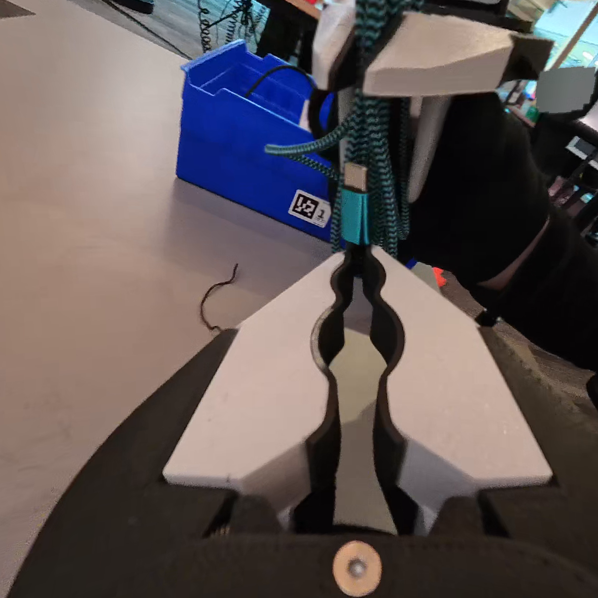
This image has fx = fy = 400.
> Depth estimate for the spot at (179,194), please. Answer in inches.
roughly 15.5 inches
> Is the spot at (190,288) less than 21 inches out from the lens? (Y/N)
Y
> Report the depth value at the spot at (460,216). Answer in inches.
roughly 8.5 inches
> Camera-to-spot at (444,278) range, in inches?
roughly 57.1 inches
> What's the camera's distance to the spot at (358,167), in inches?
roughly 4.5 inches
> how far between the spot at (289,445) and the spot at (179,194)
Answer in inches.
roughly 14.3 inches
